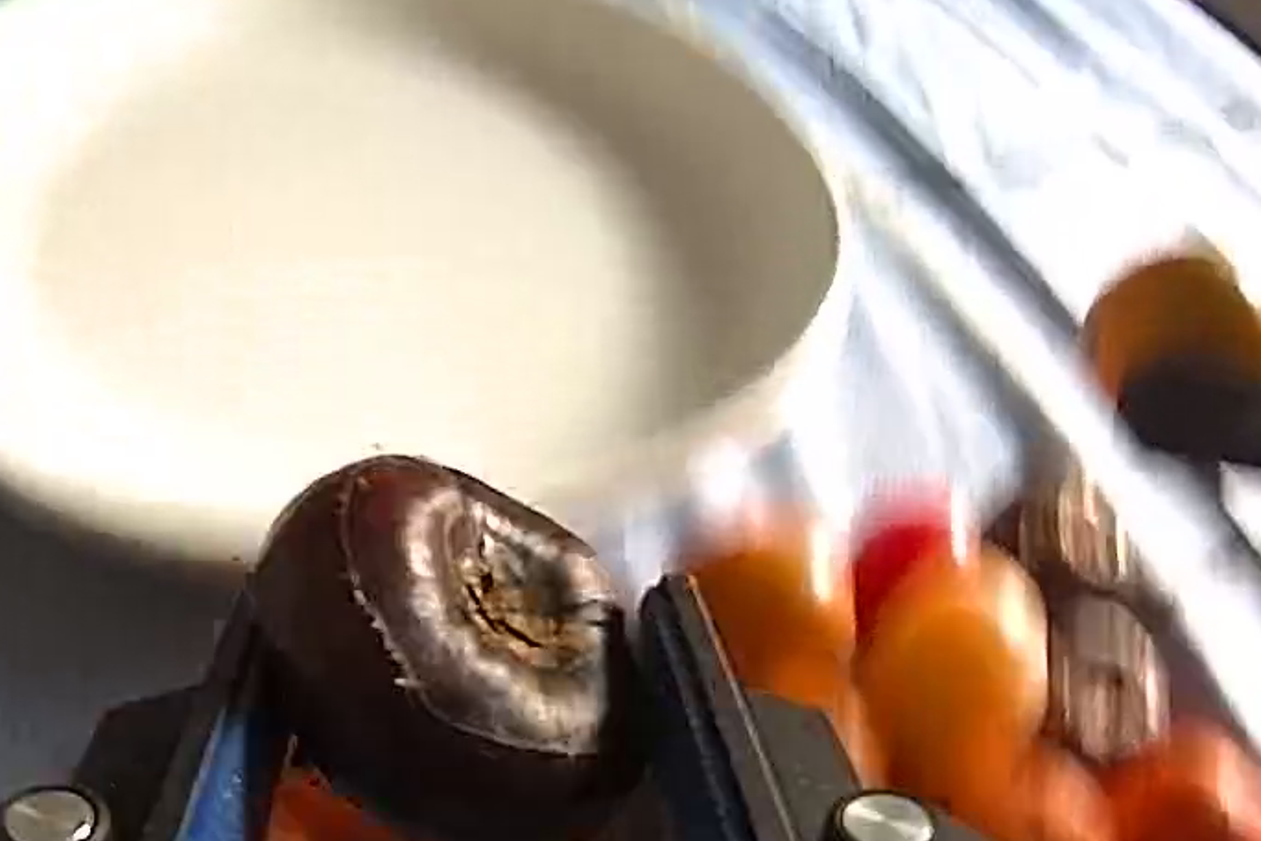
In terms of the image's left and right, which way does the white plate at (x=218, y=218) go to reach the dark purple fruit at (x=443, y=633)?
right
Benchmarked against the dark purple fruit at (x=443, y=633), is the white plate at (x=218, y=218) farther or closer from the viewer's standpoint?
farther
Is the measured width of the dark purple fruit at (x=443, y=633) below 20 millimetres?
no
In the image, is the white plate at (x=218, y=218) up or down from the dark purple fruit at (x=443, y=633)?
up
